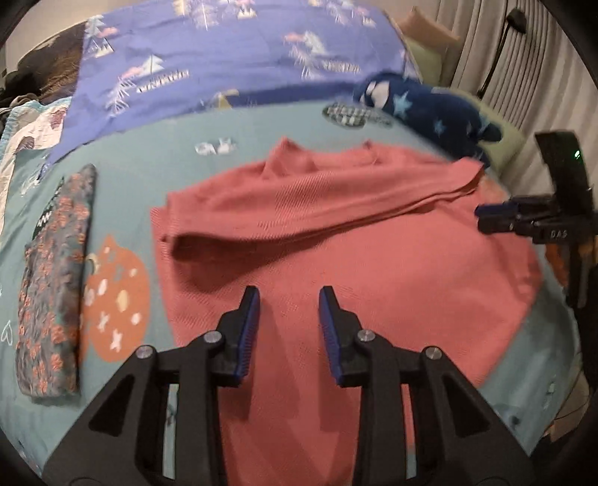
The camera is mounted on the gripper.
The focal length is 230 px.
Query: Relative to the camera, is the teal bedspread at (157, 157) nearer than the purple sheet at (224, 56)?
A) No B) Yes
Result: B
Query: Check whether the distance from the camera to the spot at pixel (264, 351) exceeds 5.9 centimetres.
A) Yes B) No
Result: A
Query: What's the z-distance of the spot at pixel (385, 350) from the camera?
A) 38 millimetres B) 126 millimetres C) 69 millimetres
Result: C
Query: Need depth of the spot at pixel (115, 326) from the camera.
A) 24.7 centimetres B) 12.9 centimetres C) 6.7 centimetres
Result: B
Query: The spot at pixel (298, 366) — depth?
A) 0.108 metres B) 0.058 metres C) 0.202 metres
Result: A
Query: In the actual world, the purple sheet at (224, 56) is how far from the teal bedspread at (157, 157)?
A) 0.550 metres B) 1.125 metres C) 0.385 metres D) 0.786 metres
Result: A
